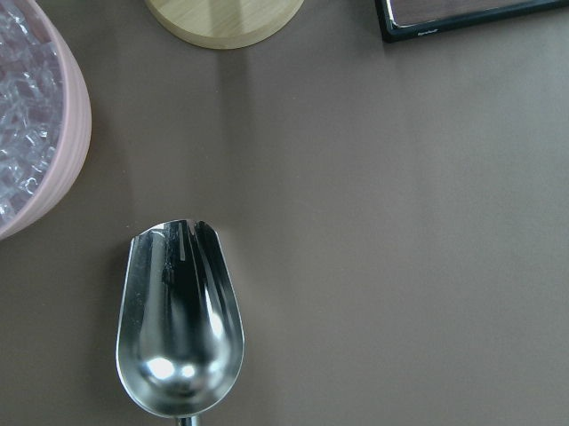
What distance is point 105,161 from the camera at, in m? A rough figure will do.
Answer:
Somewhere near 0.35 metres.
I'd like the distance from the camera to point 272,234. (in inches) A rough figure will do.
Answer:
About 14 inches.
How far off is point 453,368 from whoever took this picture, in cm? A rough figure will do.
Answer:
Point 453,368 sits about 34 centimetres away.
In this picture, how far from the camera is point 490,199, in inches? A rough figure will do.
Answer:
Depth: 13 inches.
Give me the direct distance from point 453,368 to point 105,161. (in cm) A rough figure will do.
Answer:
That's roughly 34 centimetres.
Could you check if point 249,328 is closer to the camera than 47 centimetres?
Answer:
Yes.
